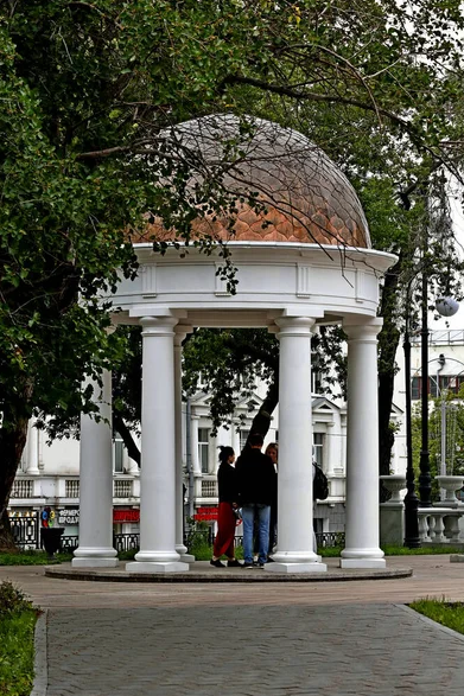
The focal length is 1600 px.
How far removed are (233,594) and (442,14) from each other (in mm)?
7021

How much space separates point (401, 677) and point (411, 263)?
22.6m

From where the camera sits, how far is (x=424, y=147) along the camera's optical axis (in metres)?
15.1

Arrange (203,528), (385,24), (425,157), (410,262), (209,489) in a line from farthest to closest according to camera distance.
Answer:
(209,489), (203,528), (410,262), (425,157), (385,24)

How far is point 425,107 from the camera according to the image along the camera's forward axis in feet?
49.1

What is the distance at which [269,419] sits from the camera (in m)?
34.1

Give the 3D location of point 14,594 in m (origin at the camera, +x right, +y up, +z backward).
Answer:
(-2.19, -2.49, -16.12)

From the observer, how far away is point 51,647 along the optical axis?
1265 centimetres

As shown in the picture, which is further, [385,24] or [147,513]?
[147,513]

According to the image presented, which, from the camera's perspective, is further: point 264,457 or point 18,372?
point 264,457

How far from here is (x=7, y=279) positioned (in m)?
12.4

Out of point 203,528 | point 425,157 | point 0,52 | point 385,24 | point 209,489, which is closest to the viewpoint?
point 0,52

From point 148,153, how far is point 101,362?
9.58 ft

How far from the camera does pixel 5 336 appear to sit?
1226 centimetres

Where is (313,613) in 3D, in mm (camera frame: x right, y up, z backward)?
(792, -2572, -15460)

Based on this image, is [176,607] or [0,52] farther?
[176,607]

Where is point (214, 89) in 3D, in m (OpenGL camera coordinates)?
(-0.15, 2.24, -13.81)

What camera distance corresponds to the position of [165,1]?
13618 millimetres

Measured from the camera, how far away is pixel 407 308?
33.8m

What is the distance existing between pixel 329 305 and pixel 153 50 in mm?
9365

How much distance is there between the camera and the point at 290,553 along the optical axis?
71.9 feet

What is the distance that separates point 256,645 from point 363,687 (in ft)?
8.17

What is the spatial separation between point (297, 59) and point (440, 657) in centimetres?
650
